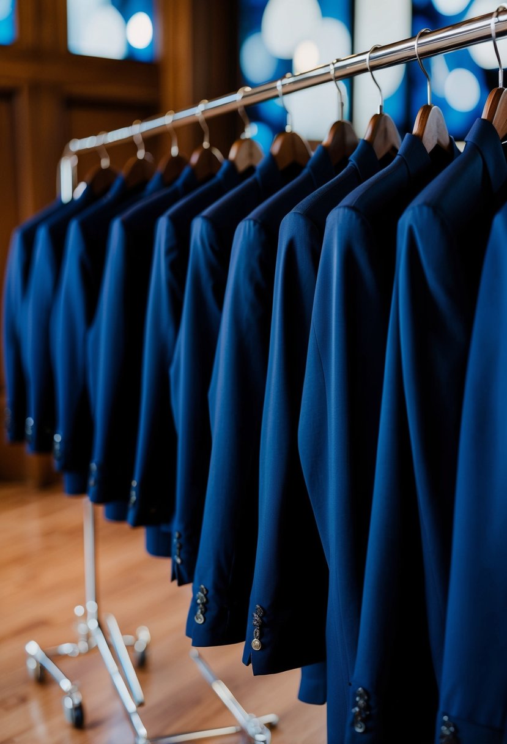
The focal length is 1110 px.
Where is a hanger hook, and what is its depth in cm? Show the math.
Position in the image: (496, 44)
Endpoints: (498, 6), (499, 87)
Apparent size = sqrt((499 - 498)^2 + (87 - 6)^2) = 81 px
Actual size ≈ 9.3 cm
Distance = focal length * actual size / apparent size = 1110 * 9.3 / 81 = 127.4 cm
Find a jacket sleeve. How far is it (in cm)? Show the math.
Position in the image: (288, 474)
Endpoints: (295, 213), (306, 693)
Apparent size = sqrt((306 - 295)^2 + (693 - 213)^2) = 480 px
Actual size ≈ 58.8 cm
Distance = focal length * actual size / apparent size = 1110 * 58.8 / 480 = 136.0 cm
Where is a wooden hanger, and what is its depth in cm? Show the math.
Position in the image: (431, 117)
Endpoints: (419, 31), (434, 147)
Apparent size = sqrt((434 - 419)^2 + (147 - 31)^2) = 117 px
Actual size ≈ 14.7 cm
Distance = focal length * actual size / apparent size = 1110 * 14.7 / 117 = 139.5 cm
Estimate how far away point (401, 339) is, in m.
1.18
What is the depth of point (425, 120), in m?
1.38
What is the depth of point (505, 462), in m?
1.13
